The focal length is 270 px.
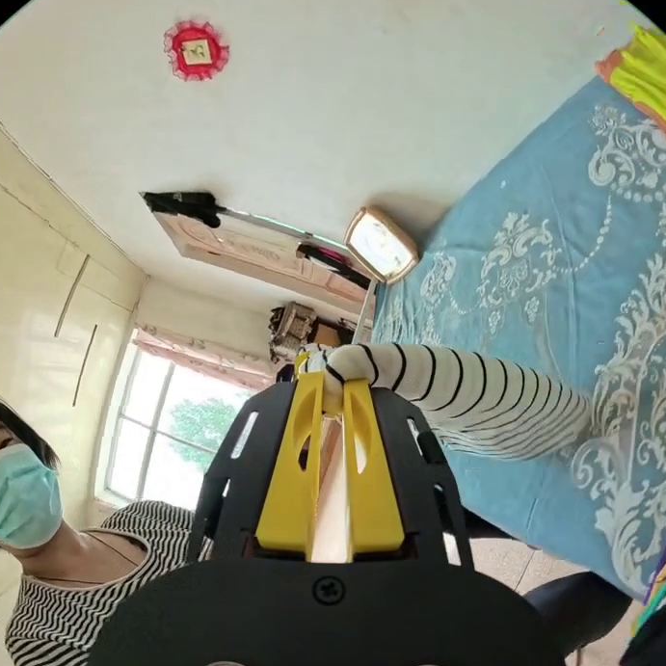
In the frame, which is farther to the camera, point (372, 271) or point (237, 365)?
point (237, 365)

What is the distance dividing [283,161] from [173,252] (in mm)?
2024

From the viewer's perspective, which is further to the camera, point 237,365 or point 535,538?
point 237,365

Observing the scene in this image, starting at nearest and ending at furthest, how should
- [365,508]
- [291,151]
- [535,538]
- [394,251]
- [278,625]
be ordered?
[278,625], [365,508], [535,538], [291,151], [394,251]

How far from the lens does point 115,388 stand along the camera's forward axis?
321.9 cm

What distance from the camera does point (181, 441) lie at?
131.62 inches

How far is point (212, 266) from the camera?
103.74 inches

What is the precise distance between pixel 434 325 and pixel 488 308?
0.274m

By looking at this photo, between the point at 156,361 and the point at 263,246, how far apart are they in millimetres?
2762

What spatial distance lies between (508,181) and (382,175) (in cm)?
52.3

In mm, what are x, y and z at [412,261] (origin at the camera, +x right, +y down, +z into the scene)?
(372, -343, 1245)

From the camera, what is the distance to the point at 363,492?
0.064 metres

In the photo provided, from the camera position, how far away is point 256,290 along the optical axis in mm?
2928

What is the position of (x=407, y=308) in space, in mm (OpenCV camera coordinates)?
(323, -112, 1172)

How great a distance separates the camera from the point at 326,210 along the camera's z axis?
1376 mm

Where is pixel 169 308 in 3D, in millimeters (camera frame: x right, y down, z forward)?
(-2310, -423, 3477)

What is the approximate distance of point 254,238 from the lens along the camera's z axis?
1890mm

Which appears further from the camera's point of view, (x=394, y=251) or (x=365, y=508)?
(x=394, y=251)

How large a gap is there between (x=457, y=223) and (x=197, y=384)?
367.0cm

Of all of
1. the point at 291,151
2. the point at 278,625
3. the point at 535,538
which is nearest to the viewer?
the point at 278,625

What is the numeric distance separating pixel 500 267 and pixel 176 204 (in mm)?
1757

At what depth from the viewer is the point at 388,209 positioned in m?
1.215

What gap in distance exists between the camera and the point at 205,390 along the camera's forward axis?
350.3cm
